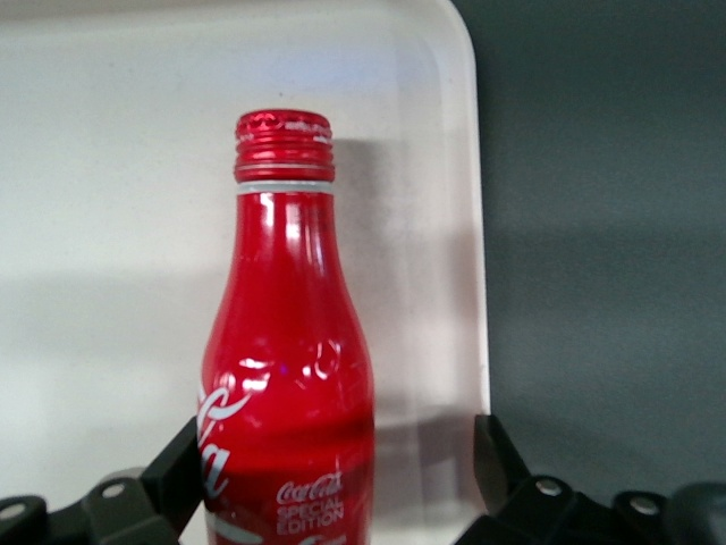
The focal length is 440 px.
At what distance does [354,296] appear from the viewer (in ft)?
0.525

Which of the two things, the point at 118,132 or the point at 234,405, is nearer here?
the point at 234,405

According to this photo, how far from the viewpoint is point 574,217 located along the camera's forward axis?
15.9 centimetres

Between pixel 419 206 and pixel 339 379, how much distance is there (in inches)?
2.79

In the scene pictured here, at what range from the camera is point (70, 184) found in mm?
155

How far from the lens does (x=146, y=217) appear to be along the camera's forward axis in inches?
6.17

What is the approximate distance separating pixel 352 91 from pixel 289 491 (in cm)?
12.8

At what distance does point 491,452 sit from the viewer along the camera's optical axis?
11.3 centimetres

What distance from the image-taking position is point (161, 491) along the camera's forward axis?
107 millimetres

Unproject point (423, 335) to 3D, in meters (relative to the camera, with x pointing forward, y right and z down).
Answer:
(0.161, 0.020, 0.023)

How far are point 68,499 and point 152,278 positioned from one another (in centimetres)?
9.3

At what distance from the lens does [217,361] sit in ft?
0.382

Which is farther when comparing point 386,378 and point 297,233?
point 386,378

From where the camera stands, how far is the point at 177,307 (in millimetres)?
160

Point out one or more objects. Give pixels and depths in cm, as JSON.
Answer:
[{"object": "tray", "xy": [115, 170], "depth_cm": 15.5}, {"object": "coke bottle", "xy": [289, 375], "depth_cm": 11.1}]

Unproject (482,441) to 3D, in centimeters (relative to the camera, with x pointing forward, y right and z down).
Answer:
(12.2, 3.2, 4.7)

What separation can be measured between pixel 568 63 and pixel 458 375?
0.119m
